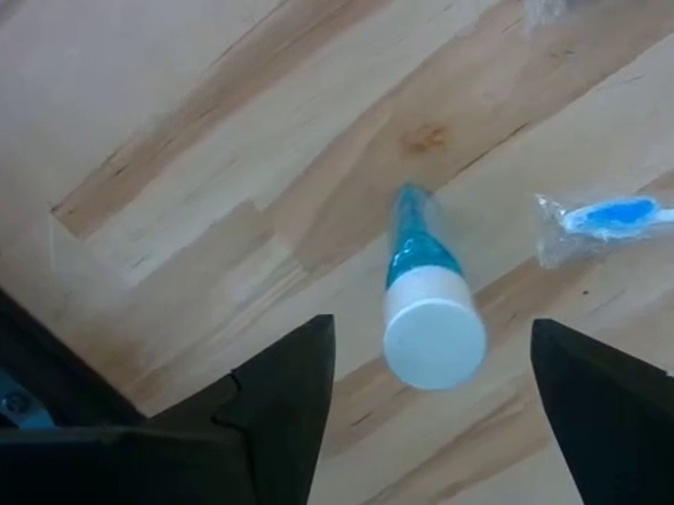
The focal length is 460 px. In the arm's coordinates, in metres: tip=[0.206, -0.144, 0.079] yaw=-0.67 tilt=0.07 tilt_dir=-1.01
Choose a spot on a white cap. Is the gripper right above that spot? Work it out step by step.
White cap: at (434, 337)
Spot straight below the gripper: (434, 335)
Error right in the picture ~ -0.002 m
Error up in the picture ~ 0.006 m
Picture right, in the arm's axes = (cos(yaw), sin(yaw)) = (cos(-0.67), sin(-0.67)) = (0.784, -0.621)
Picture up, in the arm's axes = (-sin(yaw), cos(yaw)) = (0.621, 0.784)
Move = error right * picture right + error up * picture up = -0.002 * (0.784, -0.621) + 0.006 * (0.621, 0.784) = (0.002, 0.006) m
Target = tip + move = (0.206, -0.144) + (0.002, 0.006) = (0.208, -0.138) m
Distance to move = sqrt(0.002**2 + 0.006**2) = 0.006 m
Lined up (within 0.02 m)? 0.006 < 0.02, so yes
